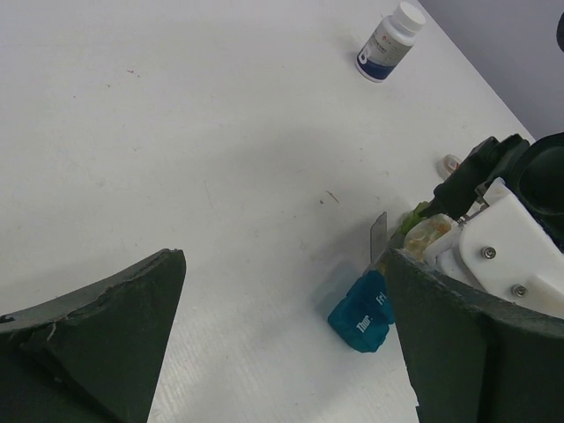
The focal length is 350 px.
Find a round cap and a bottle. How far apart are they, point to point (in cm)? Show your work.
Round cap: pixel (408, 15), depth: about 40.3 cm
Bottle: pixel (394, 35), depth: about 41.6 cm
Offset in the image plane: about 2.1 cm
Depth offset = 41.6 - 40.3 = 1.3 cm
Total distance = sqrt(offset in the image plane^2 + depth offset^2) = sqrt(2.1^2 + 1.3^2) = 2.5 cm
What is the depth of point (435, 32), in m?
0.65
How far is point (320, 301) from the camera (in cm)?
27.5
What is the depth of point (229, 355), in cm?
22.8
